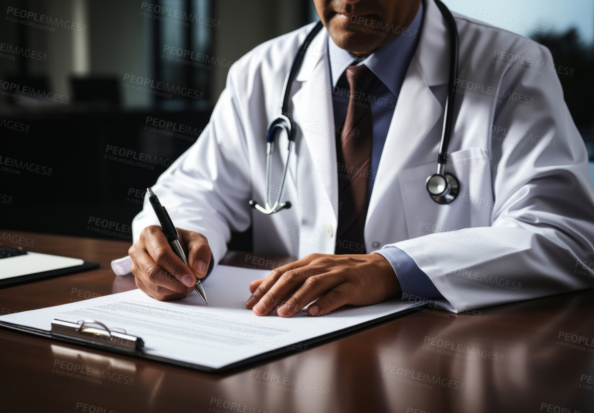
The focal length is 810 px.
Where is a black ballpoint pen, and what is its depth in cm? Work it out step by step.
Location: (171, 235)
Edge pixels: (148, 187), (207, 304)
Size in the image = √((207 - 148)² + (304 - 187)²) = 131 px
Actual size ≈ 14.6 cm
Distance = focal length × actual size / size in the image = 810 × 14.6 / 131 = 90.3 cm
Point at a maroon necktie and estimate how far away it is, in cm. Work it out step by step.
Location: (354, 163)
Edge pixels: (349, 252), (361, 64)
Size in the image = √((361 - 349)² + (252 - 64)²) = 188 px
Actual size ≈ 26.8 cm
Distance = focal length × actual size / size in the image = 810 × 26.8 / 188 = 115.5 cm
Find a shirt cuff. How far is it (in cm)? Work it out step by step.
Location: (409, 274)
Edge pixels: (384, 246), (433, 299)
Size in the image = √((433 - 384)² + (299 - 246)²) = 72 px
Actual size ≈ 7.8 cm
Distance = focal length × actual size / size in the image = 810 × 7.8 / 72 = 87.8 cm
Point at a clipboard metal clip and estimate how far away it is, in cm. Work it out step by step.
Location: (96, 334)
Edge pixels: (52, 325), (144, 344)
Size in the image = √((144 - 52)² + (344 - 325)²) = 94 px
Actual size ≈ 8.5 cm
Distance = focal length × actual size / size in the image = 810 × 8.5 / 94 = 73.2 cm
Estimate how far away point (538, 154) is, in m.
1.016
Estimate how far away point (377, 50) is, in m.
1.150
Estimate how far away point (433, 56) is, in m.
1.139
